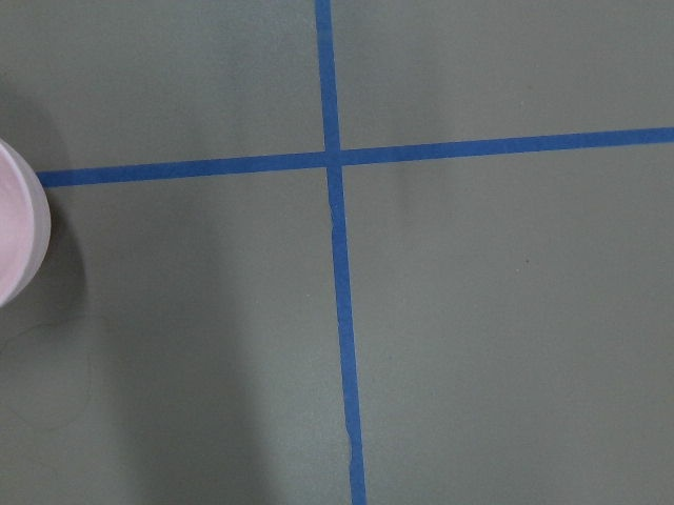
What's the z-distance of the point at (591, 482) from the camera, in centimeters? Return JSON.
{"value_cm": 34.3}
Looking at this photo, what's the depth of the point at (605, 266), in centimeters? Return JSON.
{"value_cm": 33.4}
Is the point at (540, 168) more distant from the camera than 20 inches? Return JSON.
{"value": false}
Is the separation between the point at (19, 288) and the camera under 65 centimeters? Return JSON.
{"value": true}
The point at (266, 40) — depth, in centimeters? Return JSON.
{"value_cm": 31.1}
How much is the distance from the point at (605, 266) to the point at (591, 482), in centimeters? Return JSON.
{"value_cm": 15.4}
